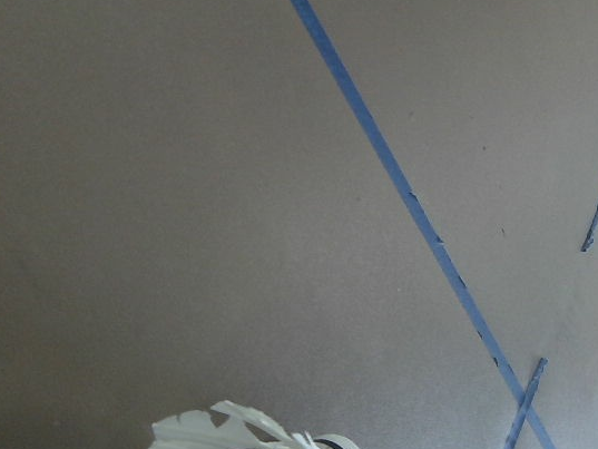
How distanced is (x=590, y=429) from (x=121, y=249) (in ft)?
1.27

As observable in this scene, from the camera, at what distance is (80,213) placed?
161 mm

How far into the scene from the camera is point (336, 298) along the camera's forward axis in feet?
0.75

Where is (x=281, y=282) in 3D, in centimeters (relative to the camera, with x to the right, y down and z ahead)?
(-0.7, 2.3, 20.9)

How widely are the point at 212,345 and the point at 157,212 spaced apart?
0.05 meters

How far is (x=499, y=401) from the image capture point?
308mm

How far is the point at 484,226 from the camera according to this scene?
31.8 cm

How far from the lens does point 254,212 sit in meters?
0.20

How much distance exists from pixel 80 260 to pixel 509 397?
268 millimetres

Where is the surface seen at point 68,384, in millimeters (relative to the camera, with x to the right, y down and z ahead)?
(-67, 47, 152)

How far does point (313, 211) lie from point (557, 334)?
0.801ft

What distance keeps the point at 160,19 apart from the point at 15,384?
0.13m

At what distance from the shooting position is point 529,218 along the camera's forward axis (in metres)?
0.36

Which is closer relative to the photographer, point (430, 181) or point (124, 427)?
point (124, 427)

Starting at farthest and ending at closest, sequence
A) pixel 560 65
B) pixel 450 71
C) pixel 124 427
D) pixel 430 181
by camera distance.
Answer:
pixel 560 65, pixel 450 71, pixel 430 181, pixel 124 427

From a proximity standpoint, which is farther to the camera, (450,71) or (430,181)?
(450,71)

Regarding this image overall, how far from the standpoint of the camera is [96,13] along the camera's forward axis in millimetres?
172

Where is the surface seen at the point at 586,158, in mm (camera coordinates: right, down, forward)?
(241, -55, 439)

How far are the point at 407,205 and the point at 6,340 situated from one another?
0.622ft

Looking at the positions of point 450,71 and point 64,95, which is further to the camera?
point 450,71

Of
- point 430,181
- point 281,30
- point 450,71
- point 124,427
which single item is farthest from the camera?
point 450,71

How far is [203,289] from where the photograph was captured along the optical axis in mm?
185

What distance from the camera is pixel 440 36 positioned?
1.009ft
